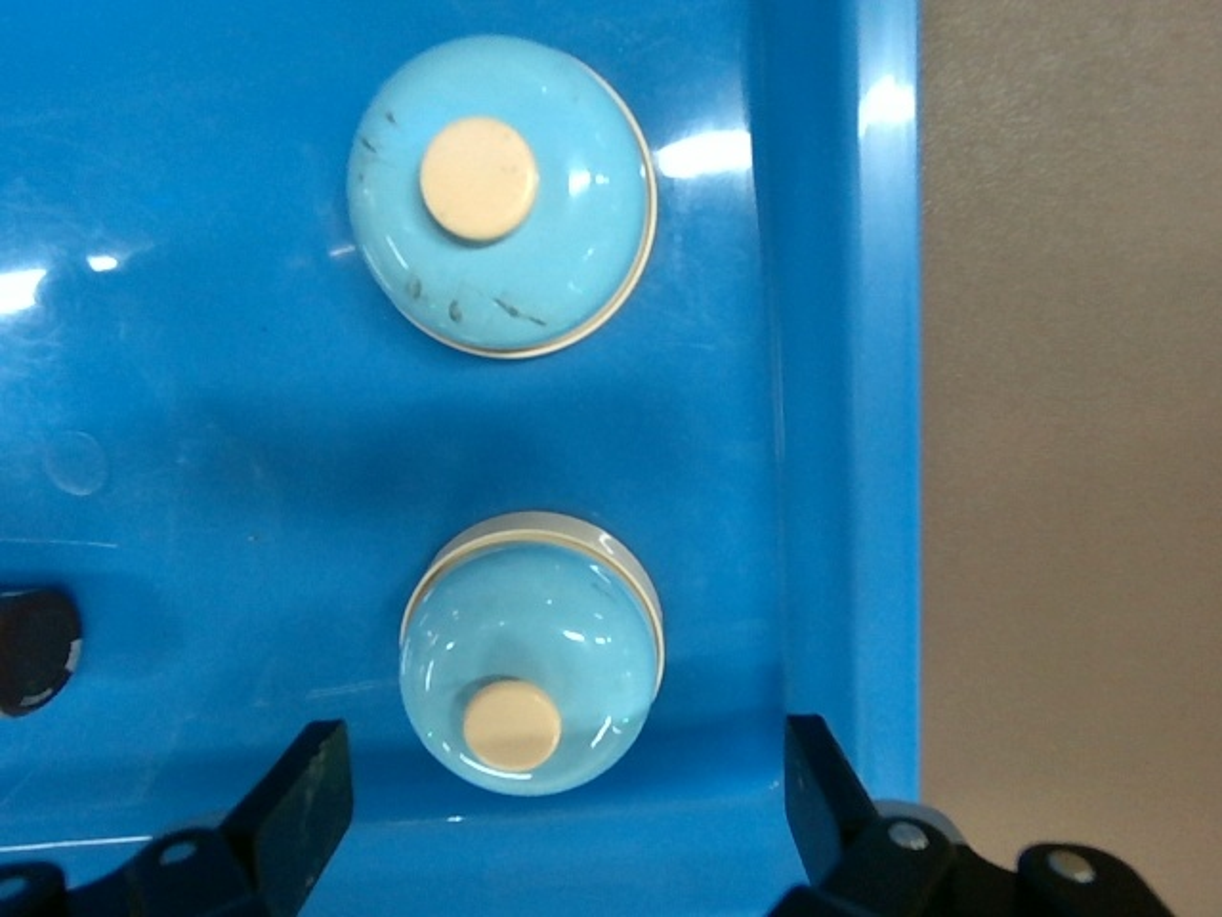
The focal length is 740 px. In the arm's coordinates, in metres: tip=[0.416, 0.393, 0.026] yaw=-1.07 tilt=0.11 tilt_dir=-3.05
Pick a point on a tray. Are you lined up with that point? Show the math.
Tray: at (243, 457)
Spot straight below the gripper: (566, 730)
Error right in the image ≈ -0.081 m
Error up in the image ≈ 0.056 m
Image right, in the arm's axes = (cos(yaw), sin(yaw)) = (cos(-1.07), sin(-1.07)) = (0.480, -0.877)
Image up, in the arm's axes = (-sin(yaw), cos(yaw)) = (0.877, 0.480)
Move = error right * image right + error up * image up = -0.081 * (0.480, -0.877) + 0.056 * (0.877, 0.480) = (0.010, 0.098) m
New position = tip + move = (0.416, 0.393) + (0.010, 0.098) = (0.426, 0.491) m
Length of the move = sqrt(0.010^2 + 0.098^2) = 0.099 m
Lined up (within 0.02 m)? 0.099 >= 0.02, so no
